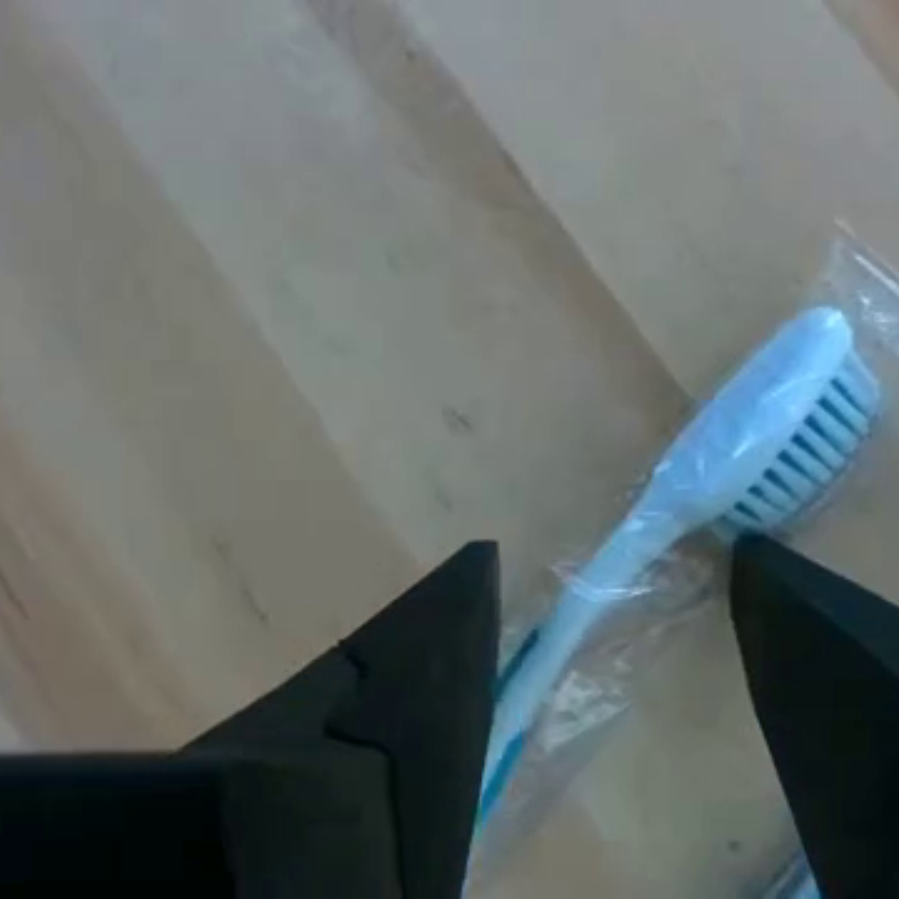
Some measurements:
In the wrist camera image, what side-to-side and up-down translation aligns the tool tip with the wrapped toothbrush seen at (725, 480)? Answer in a sentence. -> Pointing the fingers straight at the wrapped toothbrush seen at (725, 480) calls for a shift of 0.9 centimeters right and 1.8 centimeters up.
